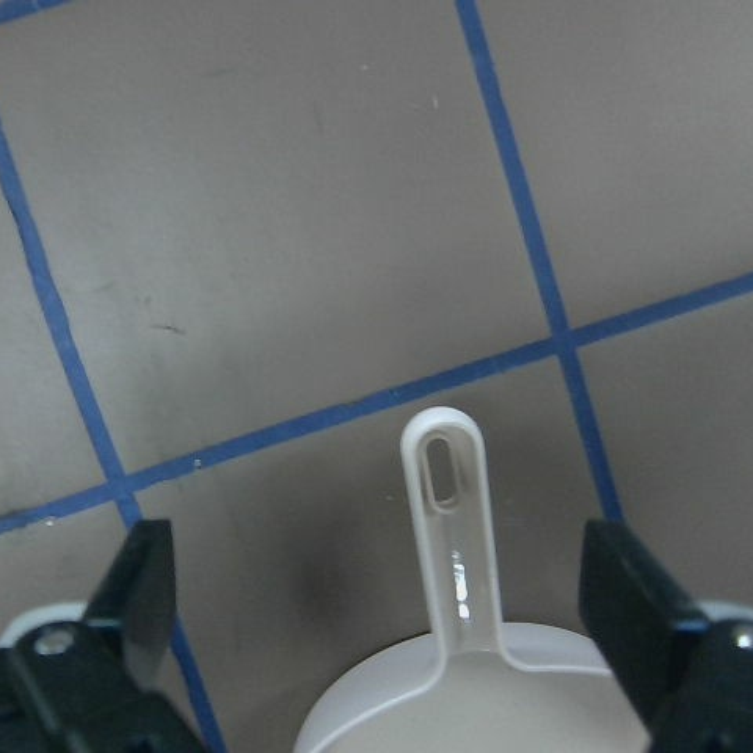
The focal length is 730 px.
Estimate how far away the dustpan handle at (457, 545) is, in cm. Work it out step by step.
Physical span ≈ 12.5 cm
Edges: (436, 409), (474, 649)
Apparent span = √((474 - 436)² + (649 - 409)²) = 243 px
Distance = focal length × physical span / apparent span = 730 × 12.5 / 243 = 37.6 cm
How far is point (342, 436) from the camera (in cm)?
36.6
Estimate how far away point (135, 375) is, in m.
0.362
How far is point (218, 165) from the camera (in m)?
0.356
